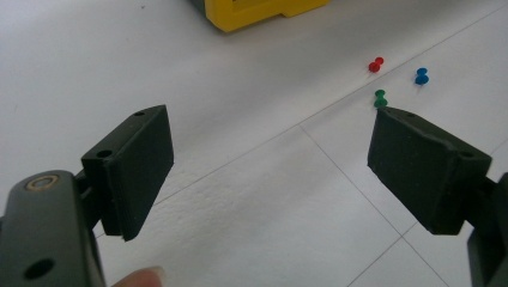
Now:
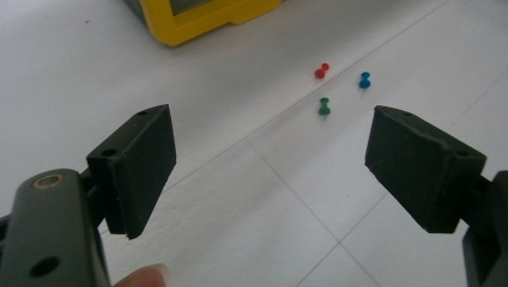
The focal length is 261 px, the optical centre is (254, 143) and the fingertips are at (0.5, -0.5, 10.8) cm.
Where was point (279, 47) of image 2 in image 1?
[331, 40]
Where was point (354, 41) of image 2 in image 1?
[408, 38]
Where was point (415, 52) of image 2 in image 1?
[474, 51]
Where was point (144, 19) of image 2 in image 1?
[202, 3]
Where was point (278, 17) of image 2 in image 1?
[329, 12]
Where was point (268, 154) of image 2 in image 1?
[323, 141]
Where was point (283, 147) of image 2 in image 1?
[338, 135]
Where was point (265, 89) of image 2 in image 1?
[318, 78]
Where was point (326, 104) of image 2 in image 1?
[382, 96]
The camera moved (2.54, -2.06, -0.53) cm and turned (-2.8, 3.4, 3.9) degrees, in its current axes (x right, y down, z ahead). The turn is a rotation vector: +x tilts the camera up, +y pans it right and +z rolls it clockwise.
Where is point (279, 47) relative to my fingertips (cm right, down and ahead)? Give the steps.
In image 1: (331, 40)
Lens distortion: small
With the camera's turn undone = (331, 40) rotated by (2.8, -3.4, -3.9) degrees = (308, 22)
Parallax in x = 308 - 279 = 29 px
Pixels from centre = 308 - 254 = 54 px
Depth = (focal length * move right - pixels from centre * move ahead) / parallax = (261 * 2.54 - 54 * (-0.53)) / 29 = (662.94 - (-28.62)) / 29 = 691.56 / 29 = 23.8 cm
Right of the camera ≈ 2.4 cm
Down from the camera ≈ -8.9 cm
Offset = (right, down, depth) - fingertips = (2.4, -8.9, 23.8) - (0.5, -0.5, 10.8) = (1.9, -8.4, 13.0) cm
Would closing now pinch that exact spot? no
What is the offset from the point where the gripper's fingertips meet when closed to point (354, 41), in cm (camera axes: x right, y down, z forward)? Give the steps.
In image 1: (408, 38)
Lens distortion: small
With the camera's turn undone = (408, 38) rotated by (2.8, -3.4, -3.9) degrees = (383, 17)
Parallax in x = 383 - 354 = 29 px
Pixels from centre = 383 - 254 = 129 px
Depth = (focal length * move right - pixels from centre * move ahead) / parallax = (261 * 2.54 - 129 * (-0.53)) / 29 = (662.94 - (-68.37)) / 29 = 731.31 / 29 = 25.2 cm
Right of the camera ≈ 9.7 cm
Down from the camera ≈ -10.0 cm
Offset = (right, down, depth) - fingertips = (9.7, -10.0, 25.2) - (0.5, -0.5, 10.8) = (9.2, -9.5, 14.4) cm
Would closing now pinch that exact spot? no
